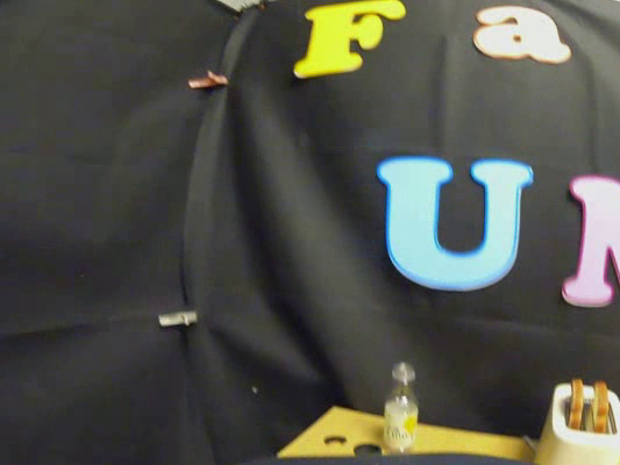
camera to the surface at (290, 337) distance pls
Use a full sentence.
The camera is separated from the surface at (290, 337) by 84.8 centimeters.
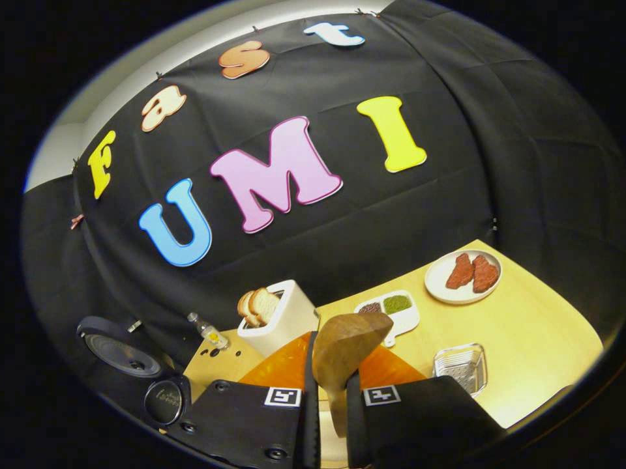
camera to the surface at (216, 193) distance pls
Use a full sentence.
The camera is separated from the surface at (216, 193) by 62.0 centimeters.
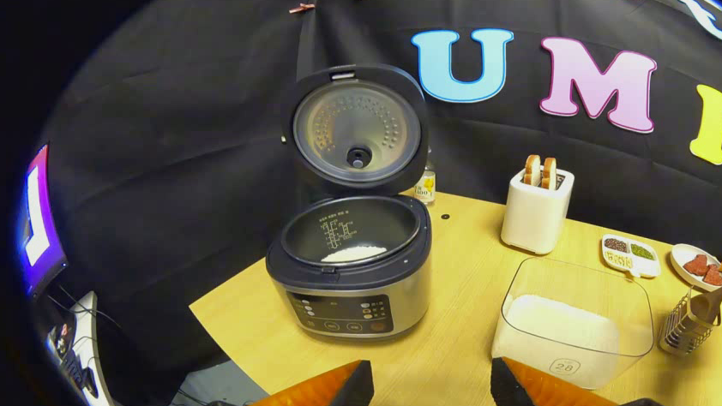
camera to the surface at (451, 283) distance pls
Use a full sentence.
The camera is separated from the surface at (451, 283) by 44.9 centimeters.
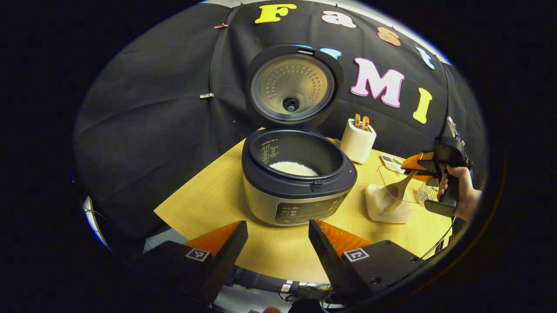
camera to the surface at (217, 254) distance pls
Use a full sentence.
The camera is separated from the surface at (217, 254) by 6.8 centimeters.
